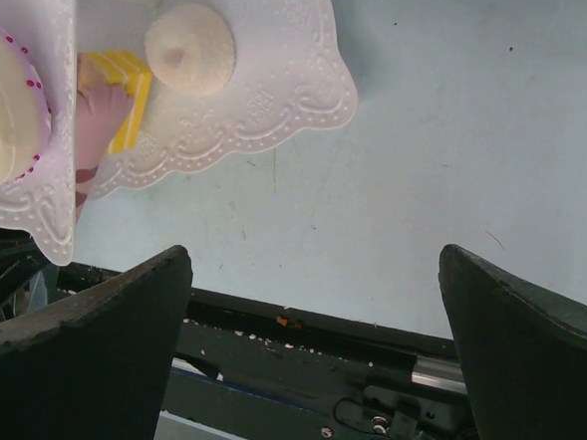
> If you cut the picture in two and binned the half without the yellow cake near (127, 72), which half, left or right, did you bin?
right
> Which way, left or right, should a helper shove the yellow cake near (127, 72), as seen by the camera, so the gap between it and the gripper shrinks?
right
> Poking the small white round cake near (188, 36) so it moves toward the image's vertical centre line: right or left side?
left
